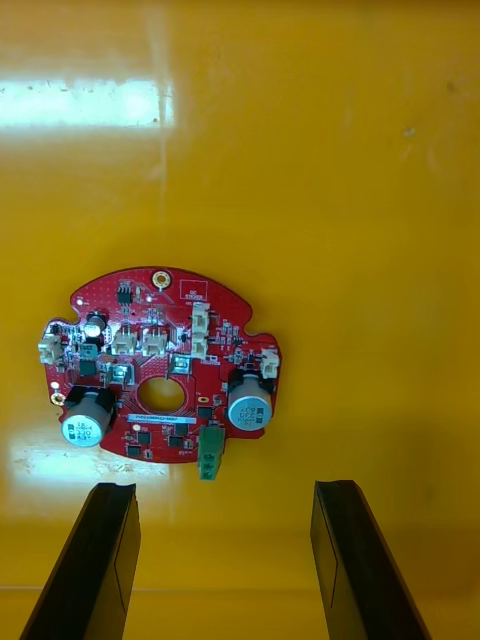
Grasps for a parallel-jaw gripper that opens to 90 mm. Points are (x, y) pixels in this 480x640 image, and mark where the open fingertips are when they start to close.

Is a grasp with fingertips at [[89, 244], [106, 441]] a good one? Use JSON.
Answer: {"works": true}

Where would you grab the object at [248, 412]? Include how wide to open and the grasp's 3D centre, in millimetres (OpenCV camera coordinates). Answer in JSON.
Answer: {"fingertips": [[112, 441], [140, 240]], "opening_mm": 85, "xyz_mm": [-41, 15, 154]}

